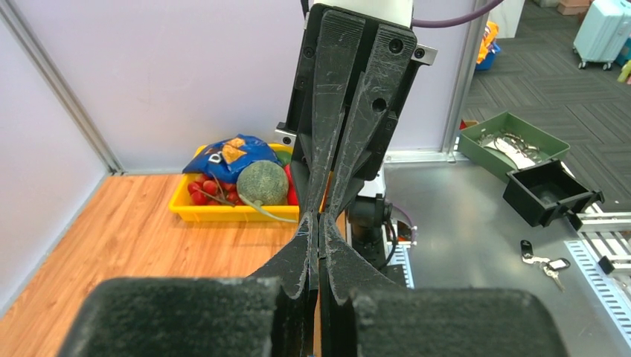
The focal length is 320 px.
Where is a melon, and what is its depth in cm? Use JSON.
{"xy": [261, 181], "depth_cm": 72.1}
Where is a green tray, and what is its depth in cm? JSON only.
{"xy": [553, 146], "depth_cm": 83.6}
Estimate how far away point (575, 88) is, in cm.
268.6
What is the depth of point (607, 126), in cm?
229.5
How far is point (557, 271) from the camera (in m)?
0.635
